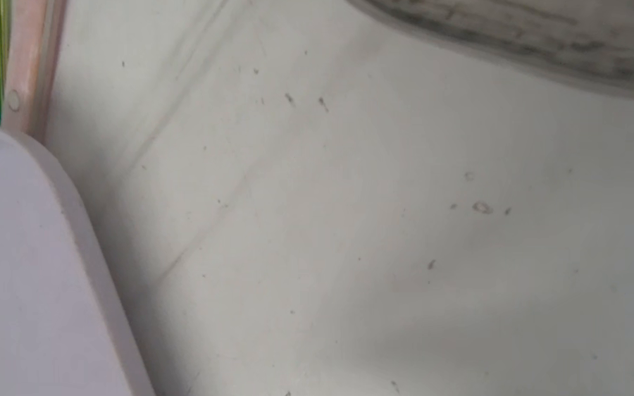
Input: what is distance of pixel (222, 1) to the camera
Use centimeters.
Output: 13.3 cm
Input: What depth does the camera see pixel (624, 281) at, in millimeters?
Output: 99 mm
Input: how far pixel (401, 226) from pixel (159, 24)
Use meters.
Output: 0.087 m
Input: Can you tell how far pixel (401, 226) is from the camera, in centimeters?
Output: 11.6 cm
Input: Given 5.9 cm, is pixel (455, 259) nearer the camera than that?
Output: no
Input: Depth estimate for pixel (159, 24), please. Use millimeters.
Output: 142 mm
